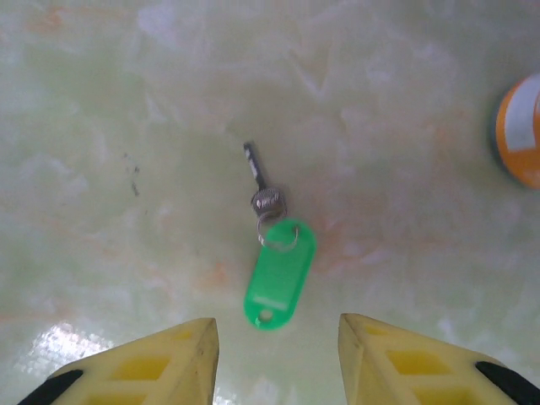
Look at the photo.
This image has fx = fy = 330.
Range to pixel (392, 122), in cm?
14.5 cm
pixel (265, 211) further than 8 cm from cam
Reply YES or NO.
YES
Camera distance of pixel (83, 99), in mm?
132 mm
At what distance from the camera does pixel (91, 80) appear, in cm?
13.2 cm
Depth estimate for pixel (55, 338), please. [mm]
133 mm
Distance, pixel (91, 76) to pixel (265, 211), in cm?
8.9 cm
